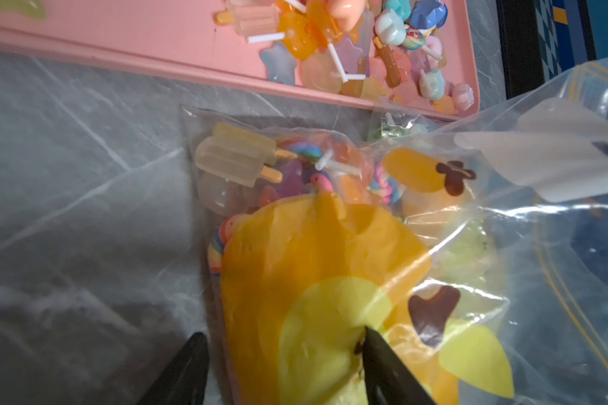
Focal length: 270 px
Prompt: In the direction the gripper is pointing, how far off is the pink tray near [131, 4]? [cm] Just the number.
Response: 5.5

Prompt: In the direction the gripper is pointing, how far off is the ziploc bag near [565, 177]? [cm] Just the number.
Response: 3.0

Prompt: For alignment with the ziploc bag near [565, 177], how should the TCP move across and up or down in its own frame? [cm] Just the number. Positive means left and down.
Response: [-10.3, -4.7]

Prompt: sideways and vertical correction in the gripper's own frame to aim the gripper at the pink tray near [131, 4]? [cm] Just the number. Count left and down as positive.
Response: [+5.6, -10.0]

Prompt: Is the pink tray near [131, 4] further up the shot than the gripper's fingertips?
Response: yes

